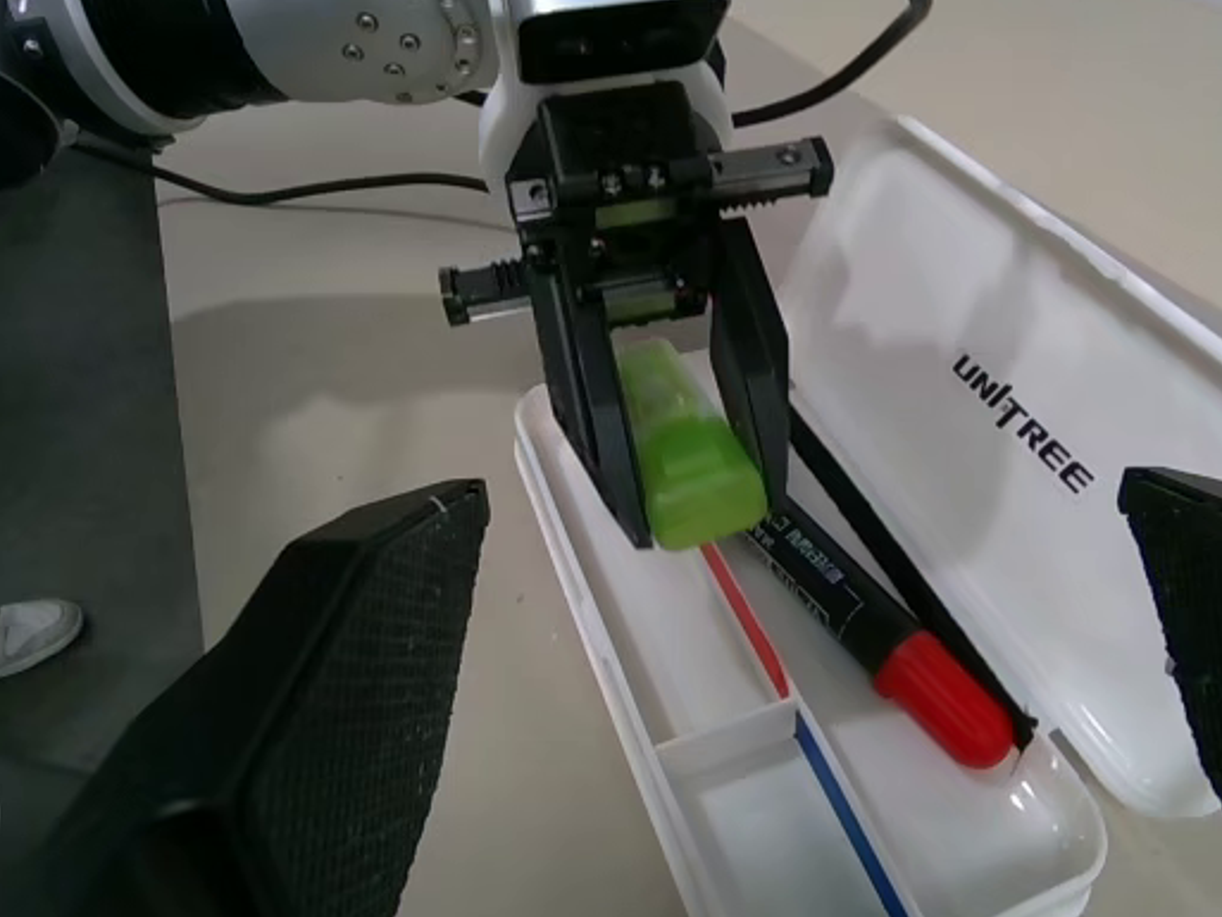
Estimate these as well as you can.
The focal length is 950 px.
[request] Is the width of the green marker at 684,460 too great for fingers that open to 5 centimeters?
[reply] no
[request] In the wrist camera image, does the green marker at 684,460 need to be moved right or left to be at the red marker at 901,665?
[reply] right
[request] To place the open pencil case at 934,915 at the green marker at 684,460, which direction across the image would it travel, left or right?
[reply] left
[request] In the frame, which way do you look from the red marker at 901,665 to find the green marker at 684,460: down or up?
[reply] up
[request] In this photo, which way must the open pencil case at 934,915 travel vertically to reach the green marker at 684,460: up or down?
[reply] up
